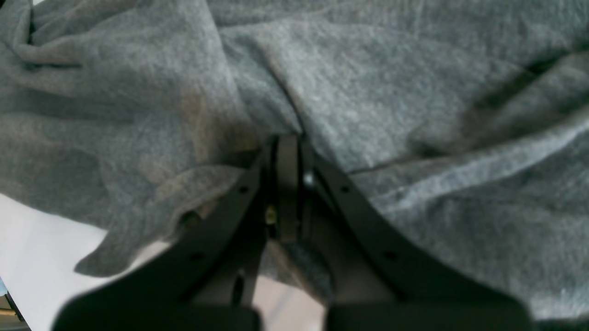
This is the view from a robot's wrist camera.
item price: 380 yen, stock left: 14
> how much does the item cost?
the item costs 380 yen.
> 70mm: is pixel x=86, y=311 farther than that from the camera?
No
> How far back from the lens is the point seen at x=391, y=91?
Approximately 133mm
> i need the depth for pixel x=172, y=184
Approximately 125mm
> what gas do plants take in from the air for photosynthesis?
carbon dioxide
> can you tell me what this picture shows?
it's a close-up of a crumpled grey piece of fabric, with a dark gripper reaching into it from the bottom of the frame.
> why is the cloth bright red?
it's not red, it's grey
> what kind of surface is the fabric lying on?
it's lying on a plain, pale surface.
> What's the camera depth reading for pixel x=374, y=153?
Approximately 131mm
